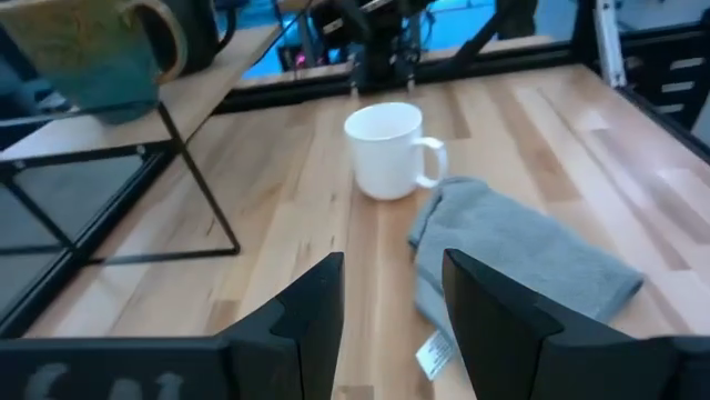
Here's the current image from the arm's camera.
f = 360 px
Determine the displacement, expressed in the gripper frame, that brings the fingertips to the dark mug at (193, 21). (Unit: cm)
20.7 cm to the left, 11.4 cm up and 37.3 cm forward

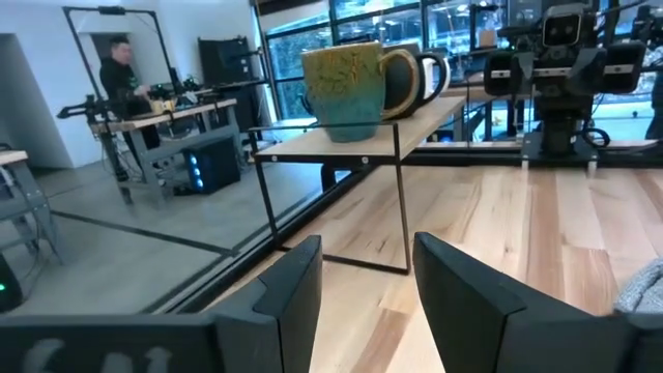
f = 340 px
Determine the displacement, expressed in the gripper frame, that brings the fingertips to the dark mug at (399, 79). (Unit: cm)
6.5 cm to the right, 4.3 cm up and 32.1 cm forward

